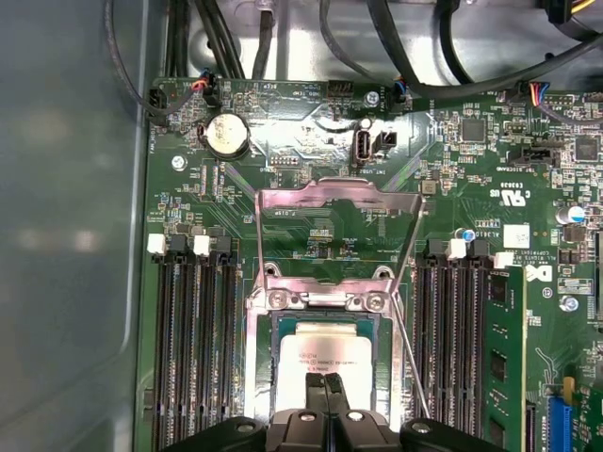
Prompt: What's the as-the-crow-flies distance from the green memory module at pixel x=504, y=358 to the coin battery at pixel x=227, y=135? Answer in cm.
Response: 16.1

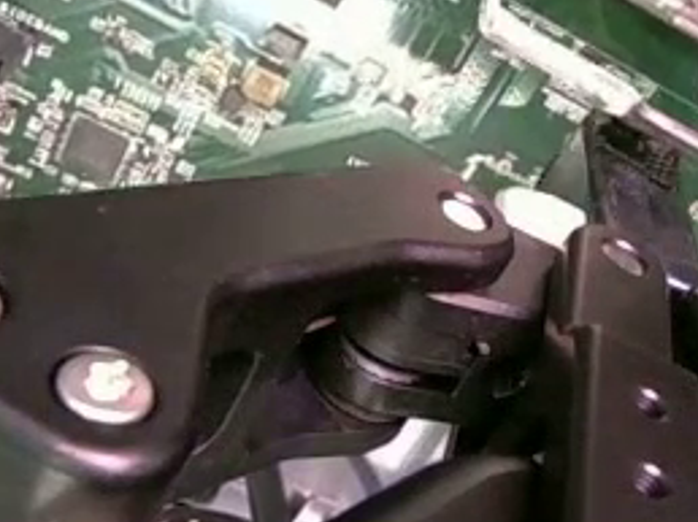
Prompt: What's the as-the-crow-flies distance from point x=610, y=412 to point x=144, y=209? Answer in cm.
Response: 4.3

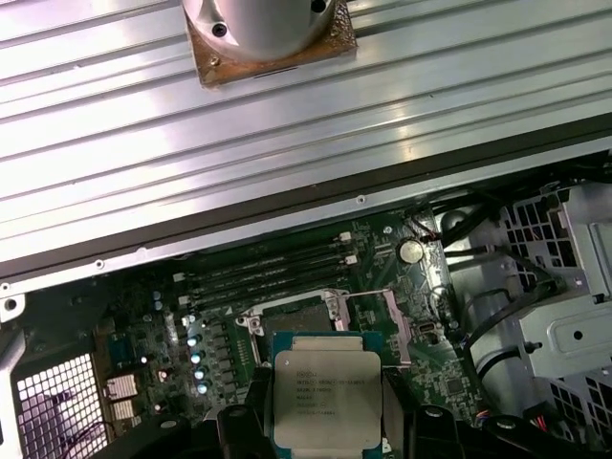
Prompt: What's the as-the-crow-flies distance from the chip at pixel x=292, y=319 to point x=148, y=284? Answer in cm.
Response: 13.3

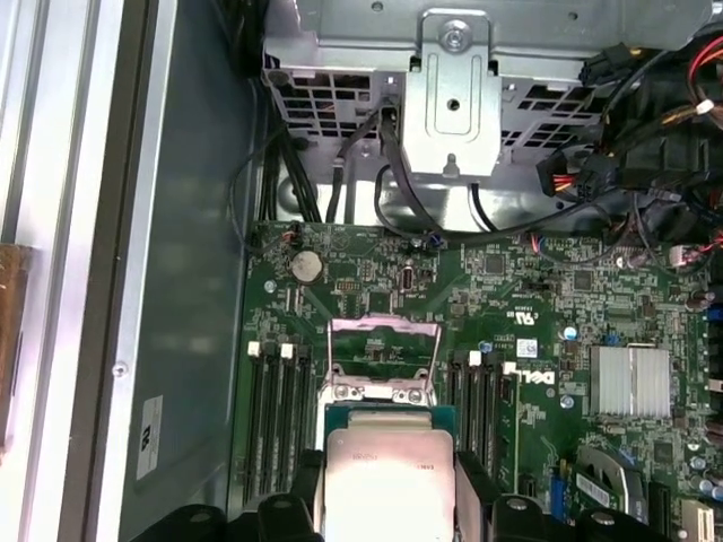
Prompt: What's the as-the-crow-flies distance from point x=7, y=385 to point x=188, y=265? Answer in cm.
Response: 20.8

